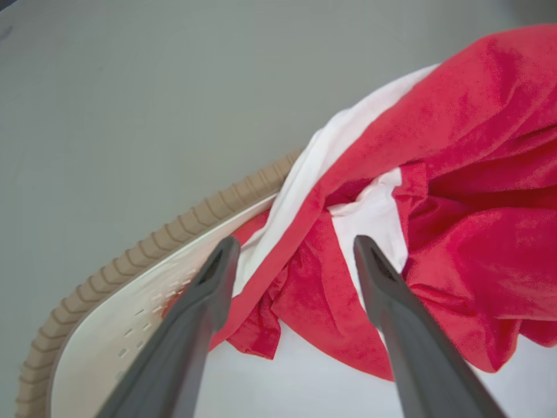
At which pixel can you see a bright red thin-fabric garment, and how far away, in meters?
(499, 173), 0.147 meters

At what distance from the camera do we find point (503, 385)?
0.189 meters

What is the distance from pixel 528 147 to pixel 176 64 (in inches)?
12.84

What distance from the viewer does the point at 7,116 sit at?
1.091ft

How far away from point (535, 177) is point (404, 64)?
0.670 feet

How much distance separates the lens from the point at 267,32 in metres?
0.311

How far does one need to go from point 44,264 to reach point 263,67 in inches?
12.62

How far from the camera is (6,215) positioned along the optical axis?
321 mm

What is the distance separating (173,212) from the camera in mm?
300

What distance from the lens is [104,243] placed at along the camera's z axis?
0.305 m

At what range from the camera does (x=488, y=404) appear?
0.048m

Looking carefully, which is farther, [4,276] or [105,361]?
[4,276]

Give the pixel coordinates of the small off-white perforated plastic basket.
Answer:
(152,255)

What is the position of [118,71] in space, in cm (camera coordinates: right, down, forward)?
(-17.8, -15.3, 32.4)

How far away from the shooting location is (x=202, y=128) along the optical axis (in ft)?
1.009

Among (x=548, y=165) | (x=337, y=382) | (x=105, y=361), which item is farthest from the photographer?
(x=337, y=382)

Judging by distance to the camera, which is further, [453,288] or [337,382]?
[337,382]

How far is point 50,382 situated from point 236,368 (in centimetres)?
11.8

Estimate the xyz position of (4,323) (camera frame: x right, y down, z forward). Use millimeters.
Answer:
(-307, 127, 309)
